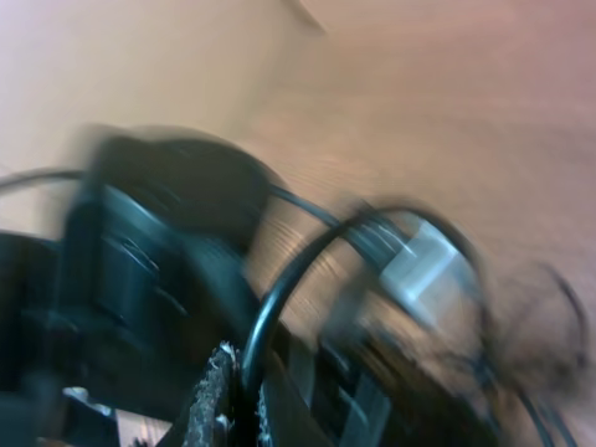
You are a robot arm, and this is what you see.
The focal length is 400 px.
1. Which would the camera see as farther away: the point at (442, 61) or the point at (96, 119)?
The point at (96, 119).
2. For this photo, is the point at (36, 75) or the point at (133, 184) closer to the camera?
The point at (133, 184).
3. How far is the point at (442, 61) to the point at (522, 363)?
It's about 38.6 centimetres.
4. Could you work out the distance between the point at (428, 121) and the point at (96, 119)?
The distance is about 63.1 centimetres.
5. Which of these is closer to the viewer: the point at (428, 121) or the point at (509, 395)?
That's the point at (509, 395).
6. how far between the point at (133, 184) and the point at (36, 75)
My estimate is 78.6 centimetres.
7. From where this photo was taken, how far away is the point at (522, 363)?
Maybe 29.7 centimetres.
